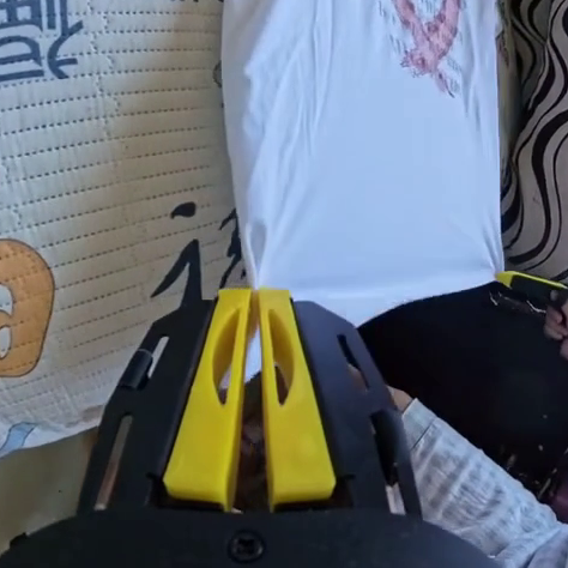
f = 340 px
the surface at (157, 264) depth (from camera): 22 centimeters
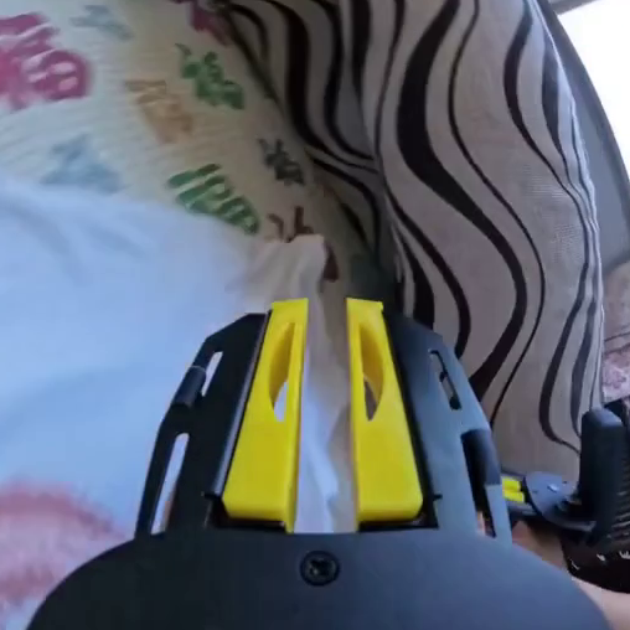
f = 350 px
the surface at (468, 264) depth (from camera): 33 centimeters
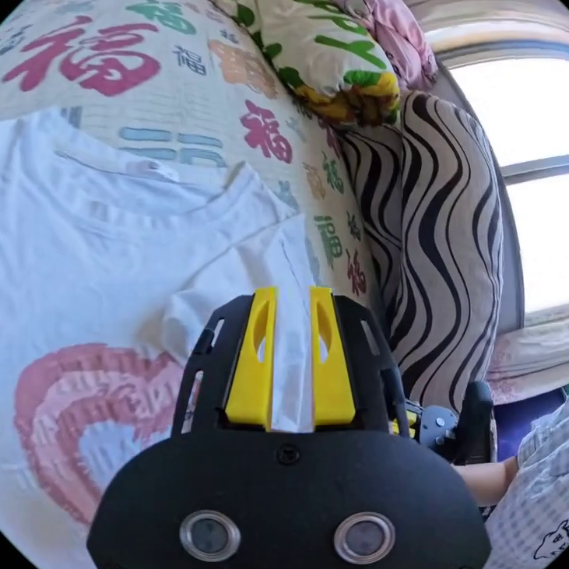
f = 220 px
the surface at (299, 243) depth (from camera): 32 centimeters
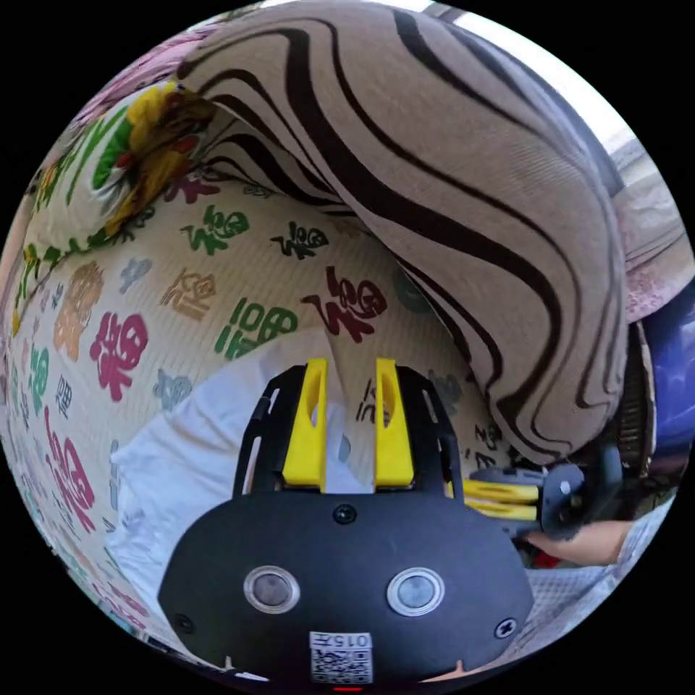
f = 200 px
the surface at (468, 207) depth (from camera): 10 centimeters
